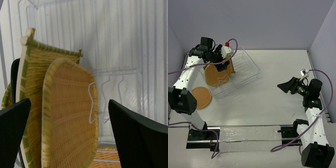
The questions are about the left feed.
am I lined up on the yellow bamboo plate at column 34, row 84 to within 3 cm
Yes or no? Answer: No
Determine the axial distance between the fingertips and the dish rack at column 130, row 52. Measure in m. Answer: Looking down the gripper's axis, the fingertips are behind the dish rack at column 130, row 52 by 0.19 m.
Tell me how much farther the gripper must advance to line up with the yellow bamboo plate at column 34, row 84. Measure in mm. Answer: For the fingertips to be even with the yellow bamboo plate at column 34, row 84, the arm must advance 25 mm.
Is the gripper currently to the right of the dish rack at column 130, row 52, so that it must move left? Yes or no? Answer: No
